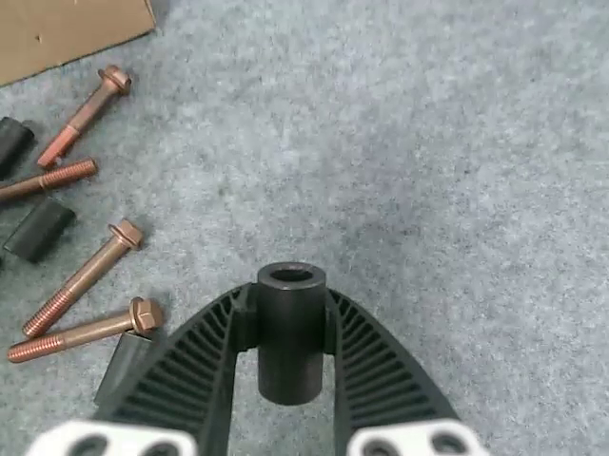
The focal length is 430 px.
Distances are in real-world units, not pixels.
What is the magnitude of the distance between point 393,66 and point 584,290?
179 millimetres

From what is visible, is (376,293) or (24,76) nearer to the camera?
(376,293)

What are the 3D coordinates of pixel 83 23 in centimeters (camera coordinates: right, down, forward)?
(-13.8, -12.3, 25.7)

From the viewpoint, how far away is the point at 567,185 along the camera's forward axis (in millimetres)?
259

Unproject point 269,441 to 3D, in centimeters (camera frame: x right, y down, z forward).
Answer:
(-2.1, 10.2, 20.6)

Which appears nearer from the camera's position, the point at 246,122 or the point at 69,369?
the point at 69,369

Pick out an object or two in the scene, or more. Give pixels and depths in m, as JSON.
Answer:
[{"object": "cardboard box", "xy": [67, 28], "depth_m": 0.255}, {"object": "black sleeve", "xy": [290, 354], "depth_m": 0.123}]

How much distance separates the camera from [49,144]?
0.825 ft

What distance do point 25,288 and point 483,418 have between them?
24.5 centimetres

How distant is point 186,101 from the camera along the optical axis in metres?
0.274

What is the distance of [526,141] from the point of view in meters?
0.269

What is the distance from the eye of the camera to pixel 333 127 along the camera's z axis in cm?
26.9

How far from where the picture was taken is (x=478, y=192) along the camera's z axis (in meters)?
0.256

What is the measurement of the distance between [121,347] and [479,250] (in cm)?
19.4

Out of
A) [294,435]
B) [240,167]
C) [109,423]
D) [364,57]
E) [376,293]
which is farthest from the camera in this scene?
[364,57]

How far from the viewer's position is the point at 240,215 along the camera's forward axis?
9.70 inches

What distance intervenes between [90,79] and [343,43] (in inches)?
6.60

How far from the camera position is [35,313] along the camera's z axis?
22.4 cm
